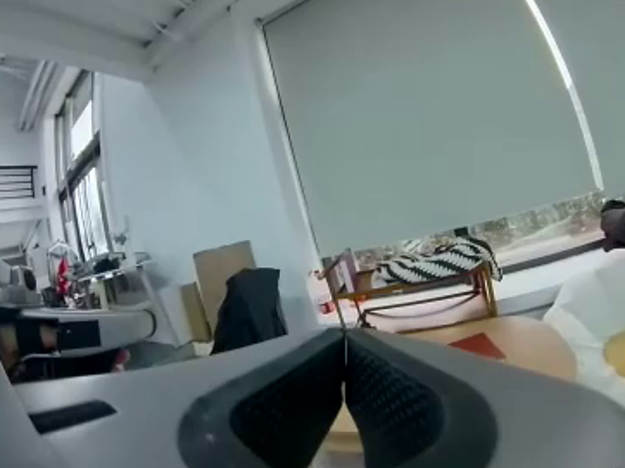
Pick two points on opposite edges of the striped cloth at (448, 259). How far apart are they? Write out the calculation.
True size ≈ 47.2 cm
Endpoints: (381, 263), (493, 257)
Size in the image = √((493 - 381)² + (263 - 257)²) = 112 px
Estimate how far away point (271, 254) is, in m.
1.61
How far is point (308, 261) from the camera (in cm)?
162.3
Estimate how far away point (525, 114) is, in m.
1.21
